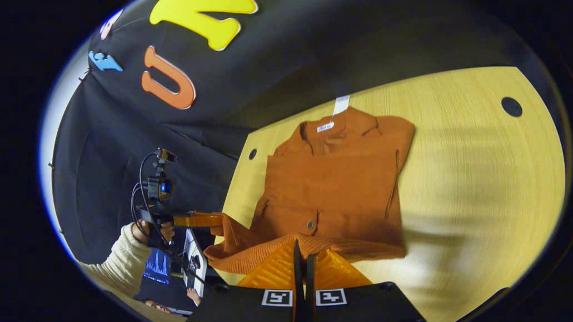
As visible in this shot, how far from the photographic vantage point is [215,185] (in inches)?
44.35

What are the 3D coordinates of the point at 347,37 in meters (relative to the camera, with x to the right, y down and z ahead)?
(0.110, -0.275, 0.251)

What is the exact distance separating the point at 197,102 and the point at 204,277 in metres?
1.004

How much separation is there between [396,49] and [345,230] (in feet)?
1.431

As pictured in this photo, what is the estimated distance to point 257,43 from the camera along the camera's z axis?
0.300 metres

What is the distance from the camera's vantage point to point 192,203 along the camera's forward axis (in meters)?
1.196

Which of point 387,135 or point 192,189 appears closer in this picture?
point 387,135

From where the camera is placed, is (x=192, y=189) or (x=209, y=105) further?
(x=192, y=189)

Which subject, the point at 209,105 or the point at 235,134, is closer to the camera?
the point at 209,105

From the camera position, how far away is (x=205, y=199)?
1190mm

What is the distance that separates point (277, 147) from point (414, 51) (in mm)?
524

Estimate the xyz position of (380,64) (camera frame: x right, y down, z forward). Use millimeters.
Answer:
(208, -257, 310)

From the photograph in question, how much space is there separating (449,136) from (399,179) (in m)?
0.140

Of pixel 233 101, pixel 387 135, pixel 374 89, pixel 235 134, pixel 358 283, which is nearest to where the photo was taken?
pixel 358 283

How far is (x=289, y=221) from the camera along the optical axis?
0.412m

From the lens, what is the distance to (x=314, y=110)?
1.885 feet

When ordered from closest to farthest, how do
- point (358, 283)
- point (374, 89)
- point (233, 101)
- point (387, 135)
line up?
point (358, 283) < point (387, 135) < point (374, 89) < point (233, 101)

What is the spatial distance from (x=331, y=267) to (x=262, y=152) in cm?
63.9

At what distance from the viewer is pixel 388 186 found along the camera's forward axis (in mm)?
261

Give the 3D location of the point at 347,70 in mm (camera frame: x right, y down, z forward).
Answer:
(140, -250, 361)

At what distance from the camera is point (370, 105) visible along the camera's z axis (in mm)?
400

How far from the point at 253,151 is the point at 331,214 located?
0.524 meters

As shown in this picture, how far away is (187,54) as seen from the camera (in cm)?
35.0
